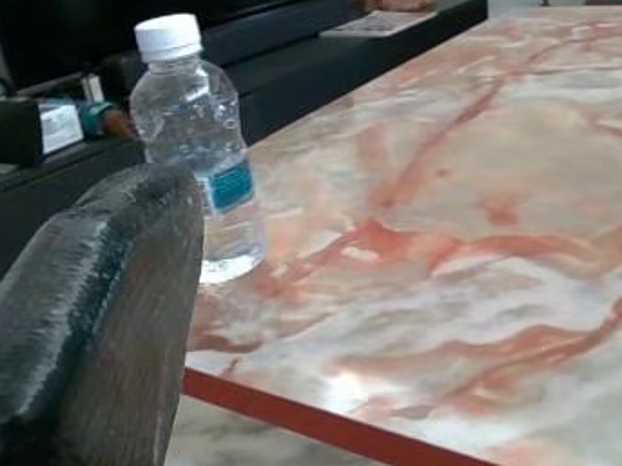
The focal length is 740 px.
The spot at <316, 135> is less than 53 inches from camera, true? Answer: Yep.
Could you estimate how much farther the spot at <437, 145> is from the camera than the spot at <392, 236>? Answer: Roughly 5.1 inches farther from the camera.
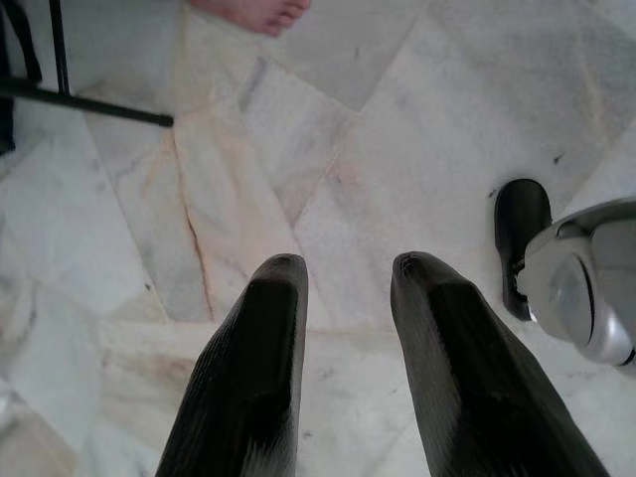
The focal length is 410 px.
The spot at <313, 207> is less than 20 inches from camera, true? Answer: Nope.
